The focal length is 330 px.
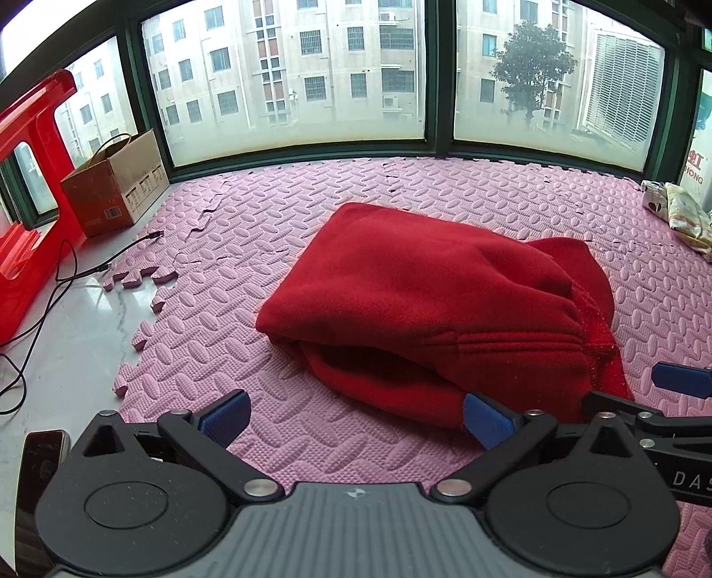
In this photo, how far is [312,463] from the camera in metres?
0.196

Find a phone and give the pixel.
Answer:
(38,467)

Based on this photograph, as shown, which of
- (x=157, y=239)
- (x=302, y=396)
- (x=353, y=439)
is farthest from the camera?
(x=157, y=239)

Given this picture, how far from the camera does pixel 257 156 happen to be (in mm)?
604

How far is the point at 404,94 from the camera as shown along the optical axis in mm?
533

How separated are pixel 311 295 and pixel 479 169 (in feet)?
1.459

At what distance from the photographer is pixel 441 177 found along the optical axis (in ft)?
1.602

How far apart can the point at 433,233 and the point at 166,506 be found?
230mm

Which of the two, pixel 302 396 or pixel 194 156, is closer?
pixel 302 396

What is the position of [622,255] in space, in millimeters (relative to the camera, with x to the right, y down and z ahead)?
(357, -78, 336)

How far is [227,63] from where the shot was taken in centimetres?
47.2

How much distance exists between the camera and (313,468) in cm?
19.3

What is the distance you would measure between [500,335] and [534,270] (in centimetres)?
5.8

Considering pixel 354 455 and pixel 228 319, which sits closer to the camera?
pixel 354 455

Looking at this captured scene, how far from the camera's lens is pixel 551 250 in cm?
26.5

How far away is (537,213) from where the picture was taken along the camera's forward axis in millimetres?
405

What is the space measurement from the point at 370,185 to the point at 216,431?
44.2 centimetres

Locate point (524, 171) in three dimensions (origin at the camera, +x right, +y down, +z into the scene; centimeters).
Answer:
(30.8, -26.3, 51.6)
